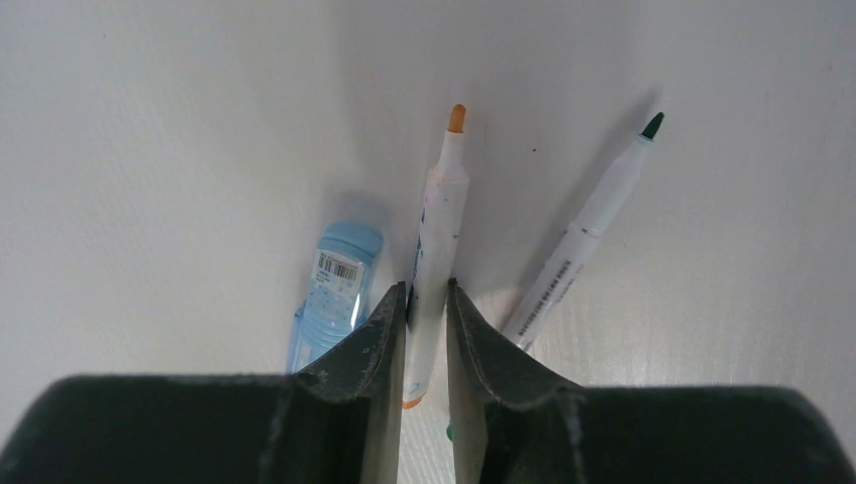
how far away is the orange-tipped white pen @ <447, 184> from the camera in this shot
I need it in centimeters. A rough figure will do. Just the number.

13

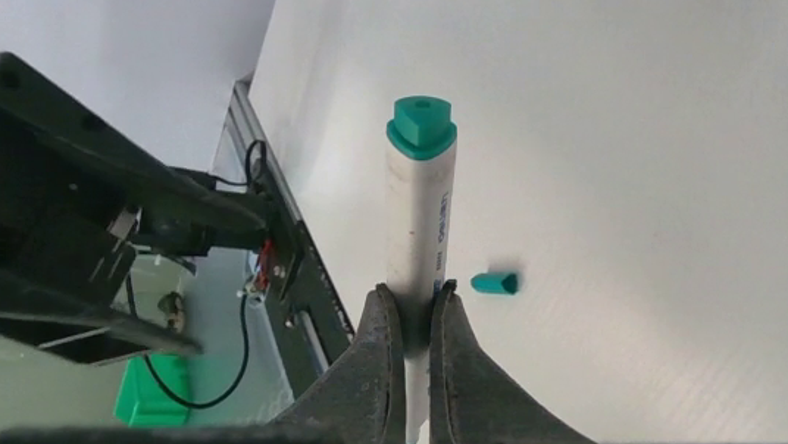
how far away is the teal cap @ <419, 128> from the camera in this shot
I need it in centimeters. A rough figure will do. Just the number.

11

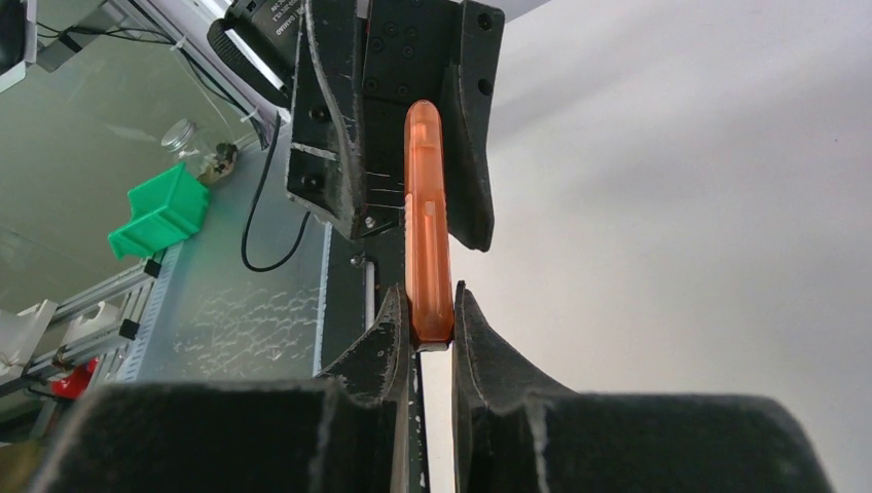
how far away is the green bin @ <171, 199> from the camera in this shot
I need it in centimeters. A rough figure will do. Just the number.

75

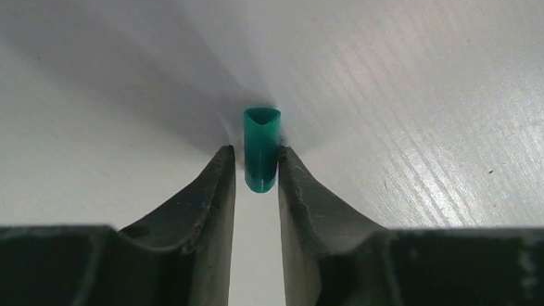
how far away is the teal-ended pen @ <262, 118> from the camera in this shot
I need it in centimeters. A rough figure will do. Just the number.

14

